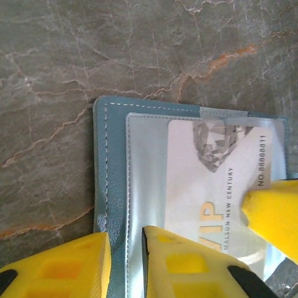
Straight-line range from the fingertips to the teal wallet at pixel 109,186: 22 mm.
